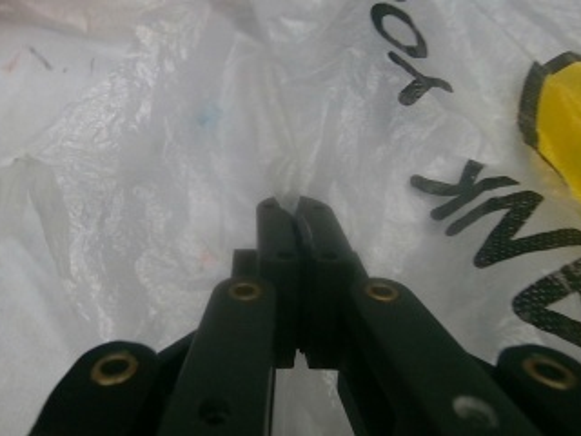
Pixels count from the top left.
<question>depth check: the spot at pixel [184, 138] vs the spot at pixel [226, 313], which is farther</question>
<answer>Farther: the spot at pixel [184, 138]</answer>
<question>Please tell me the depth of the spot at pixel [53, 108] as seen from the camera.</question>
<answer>It's 14.5 cm away.</answer>
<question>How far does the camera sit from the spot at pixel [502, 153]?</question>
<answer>About 13.0 cm from the camera.</answer>
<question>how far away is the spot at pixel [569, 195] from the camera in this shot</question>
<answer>Approximately 11.6 cm.</answer>
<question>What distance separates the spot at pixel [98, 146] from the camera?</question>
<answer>The depth is 12.5 cm.</answer>
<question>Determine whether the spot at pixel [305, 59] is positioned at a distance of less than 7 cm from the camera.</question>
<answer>nope</answer>
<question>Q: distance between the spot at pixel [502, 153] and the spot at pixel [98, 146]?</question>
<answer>Looks like 13.0 cm.</answer>
